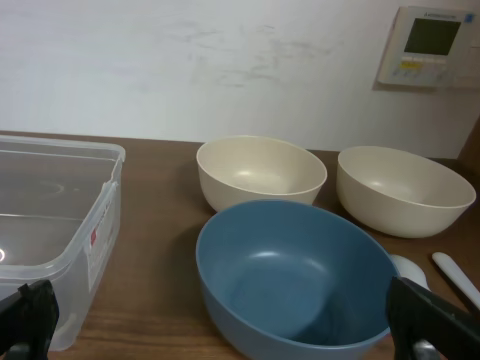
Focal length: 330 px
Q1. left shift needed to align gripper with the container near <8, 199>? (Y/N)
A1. Y

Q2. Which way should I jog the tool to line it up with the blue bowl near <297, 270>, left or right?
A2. Right

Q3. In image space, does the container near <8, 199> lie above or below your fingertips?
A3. Above

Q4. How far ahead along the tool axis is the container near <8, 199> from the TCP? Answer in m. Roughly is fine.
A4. 0.25 meters

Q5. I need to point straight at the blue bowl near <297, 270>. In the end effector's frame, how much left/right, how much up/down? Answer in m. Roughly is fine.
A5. Right by 0.08 meters / down by 0.15 meters

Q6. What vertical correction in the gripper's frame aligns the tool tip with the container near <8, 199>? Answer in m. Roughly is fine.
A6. Down by 0.10 meters

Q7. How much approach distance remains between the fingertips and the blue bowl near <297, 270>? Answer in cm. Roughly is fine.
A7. 19 centimeters

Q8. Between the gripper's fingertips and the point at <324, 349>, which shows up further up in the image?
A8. The gripper's fingertips

